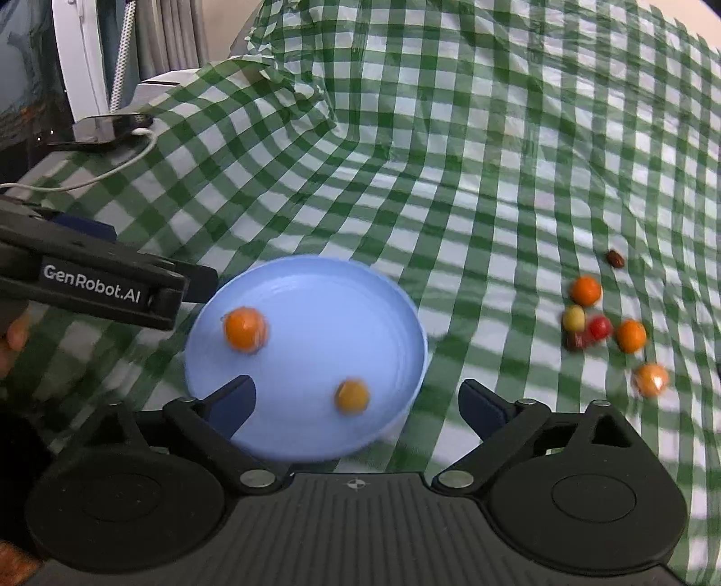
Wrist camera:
Q: Compared to 0.4 in, is the yellow-orange fruit near (352, 397) wider? Format: JSON
A: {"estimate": true}
Q: Work out how far the yellow-orange fruit near (352, 397) is from the camera's viewpoint. (Unit: inches) A rough figure will do. Format: JSON
A: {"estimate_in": 9}
Q: What's the depth to the dark phone near (106, 129)? (Unit: inches) A rough figure will do. Format: JSON
A: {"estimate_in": 10}
Q: Checking: how far is the dark phone near (106, 129) from the yellow-orange fruit near (352, 397)? (Unit: inches) A rough figure will do. Format: JSON
A: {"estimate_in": 15}
